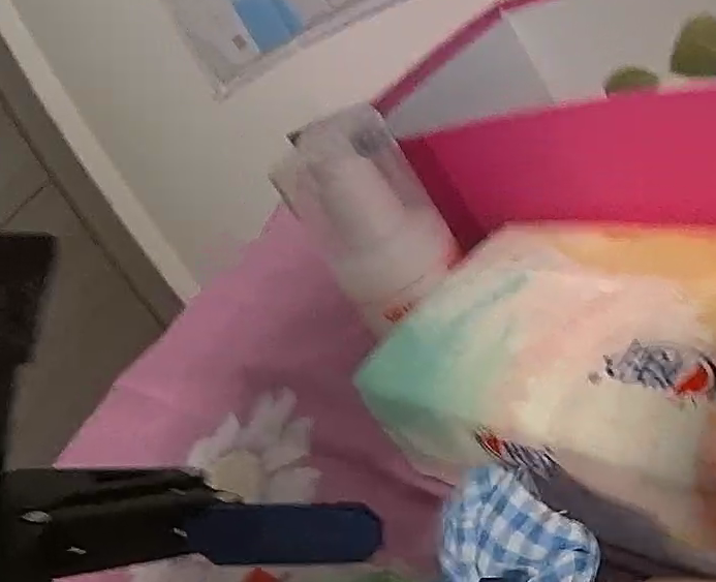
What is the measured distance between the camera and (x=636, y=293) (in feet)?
0.492

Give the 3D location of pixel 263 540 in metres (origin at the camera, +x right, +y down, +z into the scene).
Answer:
(-0.030, 0.070, 0.176)

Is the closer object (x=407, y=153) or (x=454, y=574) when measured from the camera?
(x=454, y=574)

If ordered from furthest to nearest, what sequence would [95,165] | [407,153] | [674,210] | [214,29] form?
1. [95,165]
2. [214,29]
3. [407,153]
4. [674,210]

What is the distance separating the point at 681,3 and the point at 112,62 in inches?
39.91

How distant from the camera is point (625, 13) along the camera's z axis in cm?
31.2

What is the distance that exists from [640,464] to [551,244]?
93mm

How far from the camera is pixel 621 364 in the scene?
133 mm

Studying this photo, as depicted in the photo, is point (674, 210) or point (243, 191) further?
point (243, 191)

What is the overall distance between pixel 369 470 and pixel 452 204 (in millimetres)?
108

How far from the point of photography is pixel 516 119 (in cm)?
19.4

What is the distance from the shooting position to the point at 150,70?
951mm

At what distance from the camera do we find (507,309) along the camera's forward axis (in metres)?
0.173

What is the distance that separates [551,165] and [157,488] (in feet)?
0.528

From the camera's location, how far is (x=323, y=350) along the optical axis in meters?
0.344

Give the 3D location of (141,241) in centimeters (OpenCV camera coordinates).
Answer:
(-53.0, -13.7, 148.5)

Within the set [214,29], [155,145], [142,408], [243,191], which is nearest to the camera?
[142,408]

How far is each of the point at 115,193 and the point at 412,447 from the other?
1419 millimetres

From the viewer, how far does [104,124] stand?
1.295 meters

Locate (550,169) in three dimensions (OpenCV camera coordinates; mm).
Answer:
(60, -41, 198)

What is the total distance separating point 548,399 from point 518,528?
0.111 feet

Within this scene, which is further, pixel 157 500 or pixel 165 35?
pixel 165 35

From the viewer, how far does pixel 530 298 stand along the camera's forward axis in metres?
0.172
